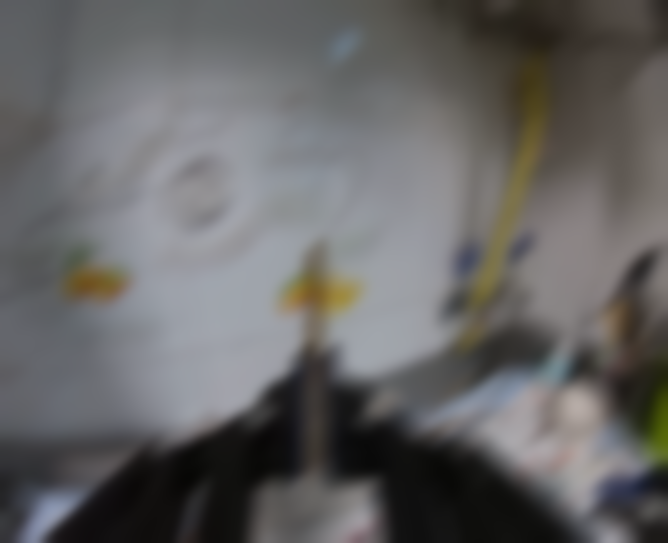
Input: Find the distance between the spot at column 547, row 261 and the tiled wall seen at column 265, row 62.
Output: 24.8 inches.
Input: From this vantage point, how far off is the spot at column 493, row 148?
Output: 17.3 inches.
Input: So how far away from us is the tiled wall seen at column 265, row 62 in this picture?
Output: 9.7 inches.
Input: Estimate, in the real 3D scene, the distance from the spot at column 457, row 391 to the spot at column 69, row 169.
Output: 27.0 inches.
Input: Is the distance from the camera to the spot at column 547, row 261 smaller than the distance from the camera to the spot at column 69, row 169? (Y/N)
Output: N.
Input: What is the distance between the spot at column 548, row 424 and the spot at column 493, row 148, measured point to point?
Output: 20.3 inches.
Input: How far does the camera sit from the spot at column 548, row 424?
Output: 16.3 inches.
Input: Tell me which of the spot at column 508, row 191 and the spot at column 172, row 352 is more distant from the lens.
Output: The spot at column 508, row 191.
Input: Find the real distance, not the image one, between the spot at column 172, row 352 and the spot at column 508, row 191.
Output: 23.2 inches.
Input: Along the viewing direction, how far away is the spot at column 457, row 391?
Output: 21.1 inches.
